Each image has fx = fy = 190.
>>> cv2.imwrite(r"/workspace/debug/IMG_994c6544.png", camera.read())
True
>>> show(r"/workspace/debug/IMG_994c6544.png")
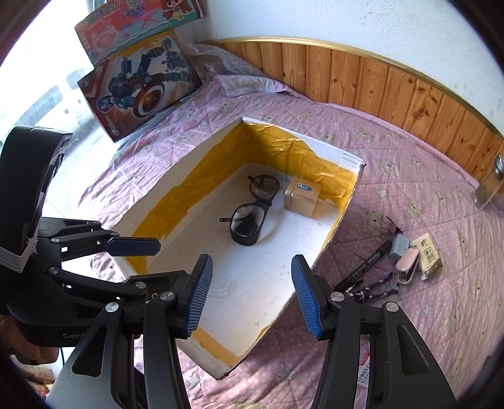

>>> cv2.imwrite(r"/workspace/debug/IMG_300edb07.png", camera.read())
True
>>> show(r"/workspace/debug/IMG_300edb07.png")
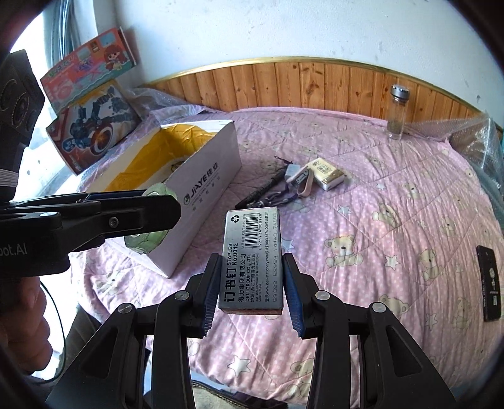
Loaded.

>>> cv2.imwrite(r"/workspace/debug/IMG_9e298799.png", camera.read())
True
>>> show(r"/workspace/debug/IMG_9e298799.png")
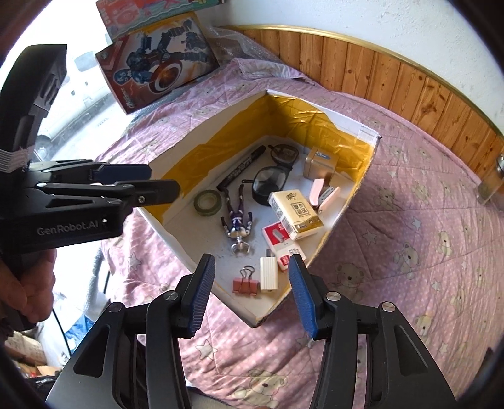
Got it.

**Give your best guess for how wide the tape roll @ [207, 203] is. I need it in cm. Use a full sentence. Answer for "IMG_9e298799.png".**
The width of the tape roll @ [207, 203] is 5 centimetres.

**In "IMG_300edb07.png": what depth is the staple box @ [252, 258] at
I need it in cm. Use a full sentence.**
Along the camera's viewing axis, the staple box @ [252, 258] is 11 centimetres out.

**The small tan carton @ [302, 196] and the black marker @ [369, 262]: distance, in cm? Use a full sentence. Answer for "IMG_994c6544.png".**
A string stretched from the small tan carton @ [302, 196] to the black marker @ [369, 262] would measure 15 centimetres.

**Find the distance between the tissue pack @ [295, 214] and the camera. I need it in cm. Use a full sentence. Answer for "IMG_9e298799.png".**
The camera depth at the tissue pack @ [295, 214] is 26 centimetres.

